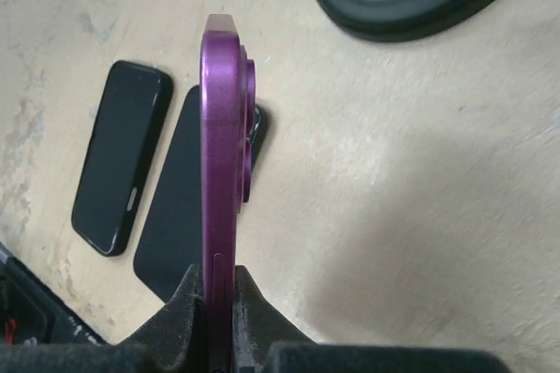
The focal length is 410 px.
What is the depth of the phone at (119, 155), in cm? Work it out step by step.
True size ≈ 14.7 cm
Edges: (93, 246), (145, 67)
Size in the image = sqrt((145 - 93)^2 + (246 - 67)^2) = 186 px
Depth = focal length * true size / size in the image = 410 * 14.7 / 186 = 32.4 cm
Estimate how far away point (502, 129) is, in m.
0.167
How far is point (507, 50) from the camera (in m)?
0.167
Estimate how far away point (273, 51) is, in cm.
24.3
